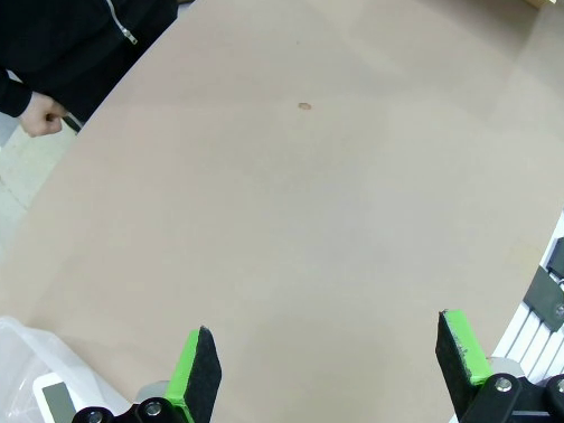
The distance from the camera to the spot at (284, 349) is 0.43 m.
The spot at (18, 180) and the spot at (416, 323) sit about 1.68 m from each other.
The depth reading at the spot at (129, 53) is 0.62 m.
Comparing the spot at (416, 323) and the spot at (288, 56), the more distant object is the spot at (288, 56).
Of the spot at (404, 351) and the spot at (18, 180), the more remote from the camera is the spot at (18, 180).
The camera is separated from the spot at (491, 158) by 0.46 m.
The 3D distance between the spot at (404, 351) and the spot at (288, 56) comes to 0.40 m.
